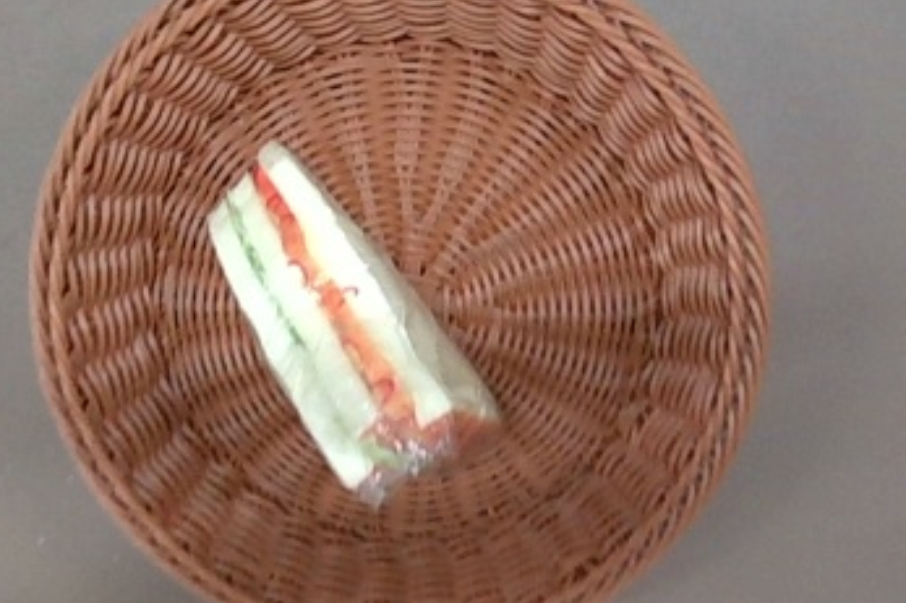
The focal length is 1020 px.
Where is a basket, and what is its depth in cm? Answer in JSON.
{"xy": [651, 385], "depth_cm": 44.7}
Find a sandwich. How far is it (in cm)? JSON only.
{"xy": [351, 319], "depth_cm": 35.8}
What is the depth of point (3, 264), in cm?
44.7
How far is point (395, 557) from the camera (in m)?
0.467
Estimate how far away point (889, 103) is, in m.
0.431
